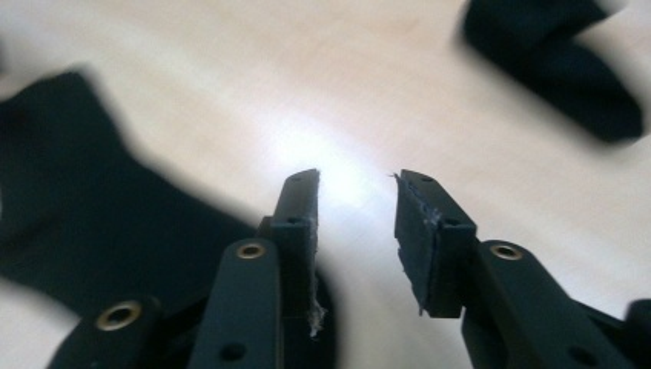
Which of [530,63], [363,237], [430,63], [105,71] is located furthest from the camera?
[105,71]

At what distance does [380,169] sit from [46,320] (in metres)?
0.171

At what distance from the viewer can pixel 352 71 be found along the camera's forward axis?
0.215 m

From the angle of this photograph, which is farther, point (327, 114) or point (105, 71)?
point (105, 71)

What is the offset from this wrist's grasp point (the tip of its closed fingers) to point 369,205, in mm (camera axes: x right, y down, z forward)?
(13, 2, 53)

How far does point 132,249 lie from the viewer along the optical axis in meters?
0.162

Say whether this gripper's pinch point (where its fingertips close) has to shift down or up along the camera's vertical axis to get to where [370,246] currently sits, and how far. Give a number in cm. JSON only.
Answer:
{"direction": "down", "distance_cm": 2.0}

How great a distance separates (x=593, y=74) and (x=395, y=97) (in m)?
0.100

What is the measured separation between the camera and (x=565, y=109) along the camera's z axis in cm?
18.3

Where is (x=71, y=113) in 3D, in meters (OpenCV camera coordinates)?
(-0.164, -0.047, 0.215)

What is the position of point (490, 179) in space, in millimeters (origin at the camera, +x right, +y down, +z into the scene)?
(84, -3, 167)

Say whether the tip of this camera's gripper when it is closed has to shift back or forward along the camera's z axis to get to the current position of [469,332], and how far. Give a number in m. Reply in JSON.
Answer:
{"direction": "back", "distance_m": 0.039}

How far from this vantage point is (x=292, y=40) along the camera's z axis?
0.236 m

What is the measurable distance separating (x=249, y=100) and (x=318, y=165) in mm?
68

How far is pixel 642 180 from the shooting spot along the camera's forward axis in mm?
159

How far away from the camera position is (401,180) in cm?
10.2

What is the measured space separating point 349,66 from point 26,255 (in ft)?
0.676

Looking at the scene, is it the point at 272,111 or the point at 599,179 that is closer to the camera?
the point at 599,179

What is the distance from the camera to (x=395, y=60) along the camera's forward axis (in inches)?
8.53

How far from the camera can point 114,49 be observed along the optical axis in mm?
249

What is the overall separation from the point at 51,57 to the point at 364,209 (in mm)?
264

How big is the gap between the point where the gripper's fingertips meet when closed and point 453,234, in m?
0.044

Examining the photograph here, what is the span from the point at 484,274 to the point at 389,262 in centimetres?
8.6

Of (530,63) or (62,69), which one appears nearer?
(530,63)

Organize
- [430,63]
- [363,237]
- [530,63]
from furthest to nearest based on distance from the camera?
[430,63], [530,63], [363,237]

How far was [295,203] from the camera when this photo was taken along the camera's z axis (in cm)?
8.4

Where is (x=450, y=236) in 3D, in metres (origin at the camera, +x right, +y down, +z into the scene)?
(0.028, 0.011, 0.073)
